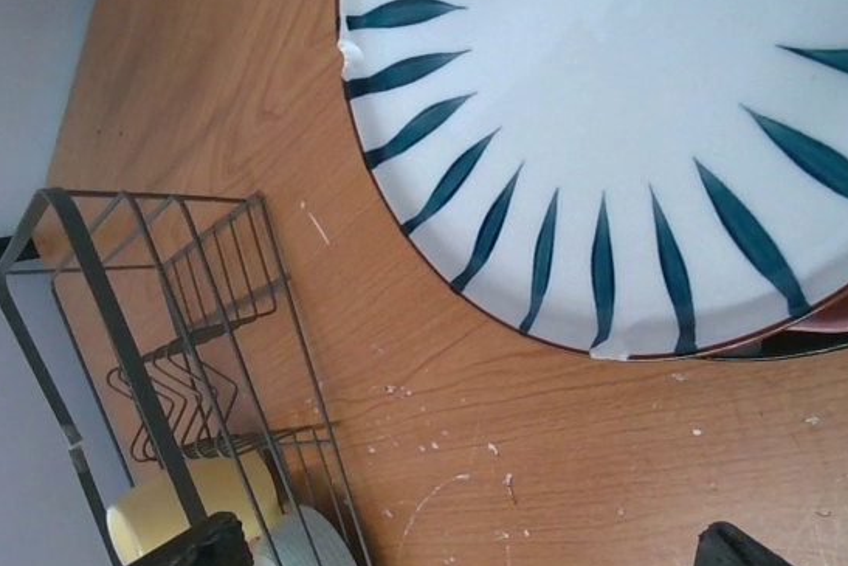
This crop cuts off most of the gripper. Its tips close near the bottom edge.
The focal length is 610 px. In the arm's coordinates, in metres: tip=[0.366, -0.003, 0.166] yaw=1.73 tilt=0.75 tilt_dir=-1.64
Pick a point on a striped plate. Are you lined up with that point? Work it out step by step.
Striped plate: pixel (648, 158)
Where the gripper would land if it went straight down: (721, 362)
Gap right in the image: about -0.030 m
Gap up in the image: about 0.051 m
Image right, in the arm's axes = (cos(yaw), sin(yaw)) = (cos(1.73), sin(1.73)) = (-0.159, 0.987)
Image up, in the arm's axes = (-sin(yaw), cos(yaw)) = (-0.987, -0.159)
Move = gap right * image right + gap up * image up = -0.030 * (-0.159, 0.987) + 0.051 * (-0.987, -0.159) = (-0.046, -0.038) m
Target = tip + move = (0.366, -0.003) + (-0.046, -0.038) = (0.320, -0.041) m
Length of the move = sqrt((-0.046)^2 + (-0.038)^2) = 0.060 m
Lined up (within 0.02 m)? 0.060 >= 0.02, so no
